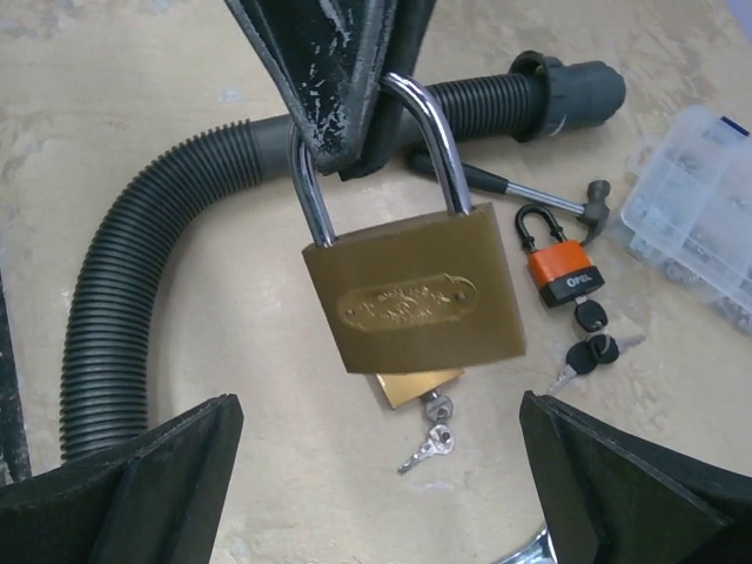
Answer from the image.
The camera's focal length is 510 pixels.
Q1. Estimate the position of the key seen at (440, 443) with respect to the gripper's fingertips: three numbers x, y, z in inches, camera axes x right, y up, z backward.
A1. (1.5, -2.7, -7.9)

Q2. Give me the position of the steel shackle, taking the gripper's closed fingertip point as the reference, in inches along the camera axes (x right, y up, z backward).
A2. (0.2, 3.7, 0.1)

